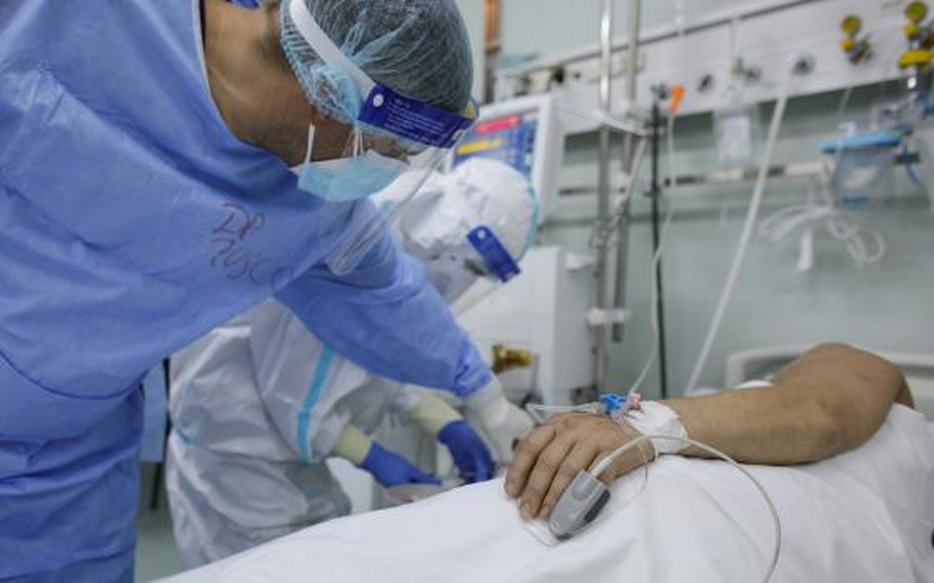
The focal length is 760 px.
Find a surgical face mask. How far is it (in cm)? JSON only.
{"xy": [349, 174], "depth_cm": 100.3}
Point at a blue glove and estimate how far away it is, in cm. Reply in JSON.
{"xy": [394, 468], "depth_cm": 147.5}
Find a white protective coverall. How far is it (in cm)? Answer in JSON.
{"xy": [311, 387], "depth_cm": 139.1}
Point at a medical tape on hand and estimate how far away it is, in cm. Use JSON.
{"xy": [659, 427], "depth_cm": 92.9}
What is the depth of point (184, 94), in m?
0.93
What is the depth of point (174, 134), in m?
0.94
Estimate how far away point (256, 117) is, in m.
0.97
